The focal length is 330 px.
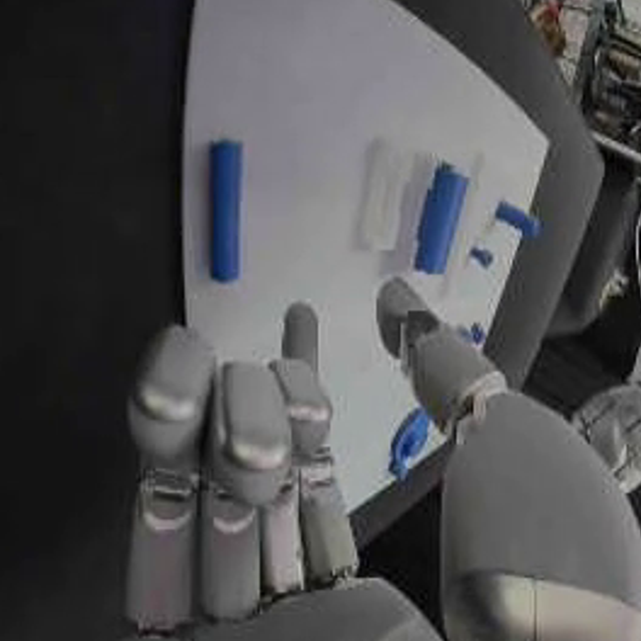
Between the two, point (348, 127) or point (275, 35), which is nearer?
point (275, 35)

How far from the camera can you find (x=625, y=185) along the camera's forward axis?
94.5cm

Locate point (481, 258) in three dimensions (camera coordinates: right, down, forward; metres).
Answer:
(0.146, -0.050, 0.276)

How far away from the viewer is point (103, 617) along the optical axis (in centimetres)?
18.4

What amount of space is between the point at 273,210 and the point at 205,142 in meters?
0.045

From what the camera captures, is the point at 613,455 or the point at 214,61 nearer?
the point at 214,61

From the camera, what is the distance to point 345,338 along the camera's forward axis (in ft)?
0.773

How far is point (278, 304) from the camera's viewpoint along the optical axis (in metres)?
0.190

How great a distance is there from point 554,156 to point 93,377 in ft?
1.632

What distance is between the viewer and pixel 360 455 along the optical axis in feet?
1.041

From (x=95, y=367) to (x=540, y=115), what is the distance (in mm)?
424

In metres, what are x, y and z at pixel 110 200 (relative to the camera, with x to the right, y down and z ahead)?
(-0.088, -0.043, 0.122)

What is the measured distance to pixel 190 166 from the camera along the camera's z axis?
5.22 inches

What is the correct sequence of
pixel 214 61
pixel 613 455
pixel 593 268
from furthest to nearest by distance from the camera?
pixel 593 268
pixel 613 455
pixel 214 61

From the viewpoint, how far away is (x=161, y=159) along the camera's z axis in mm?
129

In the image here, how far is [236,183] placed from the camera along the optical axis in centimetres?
13.1

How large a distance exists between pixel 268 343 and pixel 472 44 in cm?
22.6

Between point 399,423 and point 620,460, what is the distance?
0.901ft

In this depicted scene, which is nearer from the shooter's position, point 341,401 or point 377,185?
point 377,185

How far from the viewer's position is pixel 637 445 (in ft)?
0.819

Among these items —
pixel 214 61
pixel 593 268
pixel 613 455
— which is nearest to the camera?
pixel 214 61

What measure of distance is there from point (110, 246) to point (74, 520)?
0.440 ft

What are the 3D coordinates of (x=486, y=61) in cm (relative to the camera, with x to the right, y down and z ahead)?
(12.4, -17.2, 21.4)
